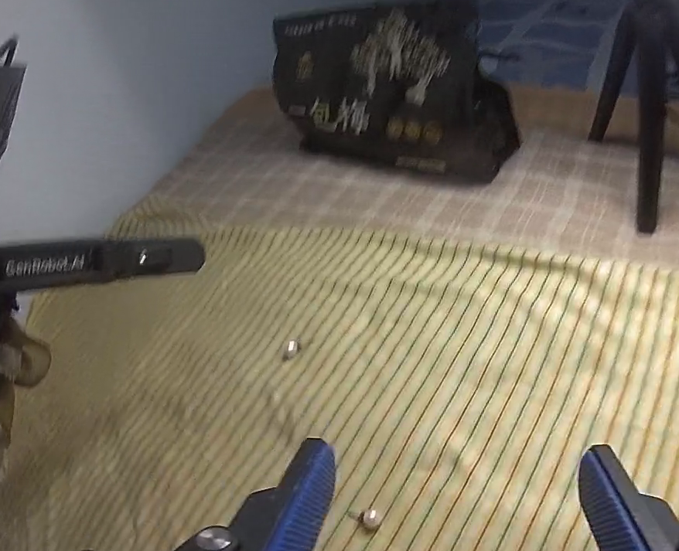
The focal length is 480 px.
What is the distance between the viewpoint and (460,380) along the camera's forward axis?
0.801ft

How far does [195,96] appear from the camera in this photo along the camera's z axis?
0.605m

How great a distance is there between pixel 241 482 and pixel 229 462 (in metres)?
0.017

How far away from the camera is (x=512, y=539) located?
0.175 meters

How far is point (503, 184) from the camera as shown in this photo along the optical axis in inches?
14.06

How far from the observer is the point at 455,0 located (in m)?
0.296

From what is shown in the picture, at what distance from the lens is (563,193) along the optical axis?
32.8 cm

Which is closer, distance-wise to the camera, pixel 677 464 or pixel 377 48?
pixel 677 464

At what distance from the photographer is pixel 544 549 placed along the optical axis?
0.166 meters

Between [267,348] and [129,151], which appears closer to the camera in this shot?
[267,348]

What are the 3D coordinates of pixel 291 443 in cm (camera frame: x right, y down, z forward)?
(-2.9, 9.2, 25.3)

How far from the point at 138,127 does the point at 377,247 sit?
15.47 inches

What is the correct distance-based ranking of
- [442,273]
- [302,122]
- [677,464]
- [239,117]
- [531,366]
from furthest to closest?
[239,117], [302,122], [442,273], [531,366], [677,464]

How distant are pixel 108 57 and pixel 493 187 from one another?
47.2cm

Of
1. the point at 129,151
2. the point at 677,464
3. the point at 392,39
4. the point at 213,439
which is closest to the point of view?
the point at 677,464

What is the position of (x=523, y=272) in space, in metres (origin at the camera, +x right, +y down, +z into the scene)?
(0.114, -0.003, 0.280)

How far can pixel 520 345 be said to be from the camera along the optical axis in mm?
246

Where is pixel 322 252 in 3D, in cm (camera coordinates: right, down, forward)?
(-1.3, -1.7, 36.1)

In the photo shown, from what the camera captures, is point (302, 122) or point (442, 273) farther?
point (302, 122)

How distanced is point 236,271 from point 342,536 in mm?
232

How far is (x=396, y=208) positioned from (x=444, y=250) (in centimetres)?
7.3

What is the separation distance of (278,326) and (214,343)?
51 millimetres

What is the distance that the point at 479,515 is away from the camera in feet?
0.618
